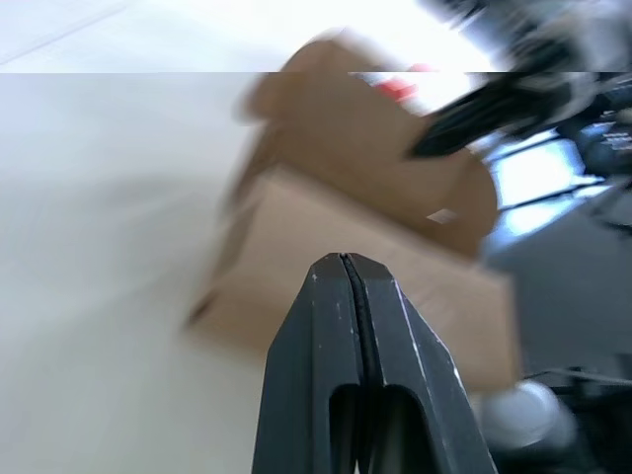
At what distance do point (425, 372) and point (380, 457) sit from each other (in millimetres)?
17

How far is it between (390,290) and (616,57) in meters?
0.260

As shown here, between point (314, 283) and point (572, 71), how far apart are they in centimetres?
25.0

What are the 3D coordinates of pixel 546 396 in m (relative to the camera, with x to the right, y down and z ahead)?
(0.233, 0.160, 0.389)

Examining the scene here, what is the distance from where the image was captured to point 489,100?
245mm

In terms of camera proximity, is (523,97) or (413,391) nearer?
(413,391)

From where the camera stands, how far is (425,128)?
248mm

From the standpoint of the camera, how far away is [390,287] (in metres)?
0.072

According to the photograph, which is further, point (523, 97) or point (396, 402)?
point (523, 97)

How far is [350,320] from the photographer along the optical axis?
0.065m

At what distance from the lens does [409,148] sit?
25.2 centimetres

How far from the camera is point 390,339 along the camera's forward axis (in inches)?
2.42

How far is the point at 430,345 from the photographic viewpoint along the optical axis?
6.2cm

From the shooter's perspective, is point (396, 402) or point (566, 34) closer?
point (396, 402)

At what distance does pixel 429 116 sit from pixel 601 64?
0.345 feet

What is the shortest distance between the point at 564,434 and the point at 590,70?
0.354m

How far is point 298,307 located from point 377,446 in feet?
0.086

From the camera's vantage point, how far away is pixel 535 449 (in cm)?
38.3

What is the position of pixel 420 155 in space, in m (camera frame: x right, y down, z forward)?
(0.068, -0.054, 0.252)

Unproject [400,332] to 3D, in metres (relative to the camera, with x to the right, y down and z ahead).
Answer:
(0.014, 0.015, 0.063)

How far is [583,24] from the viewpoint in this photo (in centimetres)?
22.5
